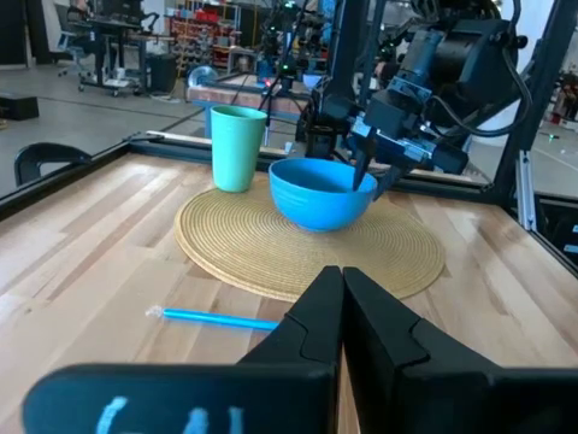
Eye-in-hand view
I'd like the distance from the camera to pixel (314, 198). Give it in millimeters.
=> Approx. 492 millimeters.
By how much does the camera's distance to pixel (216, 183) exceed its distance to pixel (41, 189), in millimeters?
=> Approx. 100 millimeters.
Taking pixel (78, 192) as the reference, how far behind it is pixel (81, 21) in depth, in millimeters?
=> Approx. 3855 millimeters.
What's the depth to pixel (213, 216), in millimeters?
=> Approx. 558 millimeters.
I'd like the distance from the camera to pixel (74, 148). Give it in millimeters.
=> Approx. 626 millimeters.
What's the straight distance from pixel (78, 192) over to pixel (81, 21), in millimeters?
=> Approx. 4834 millimeters.
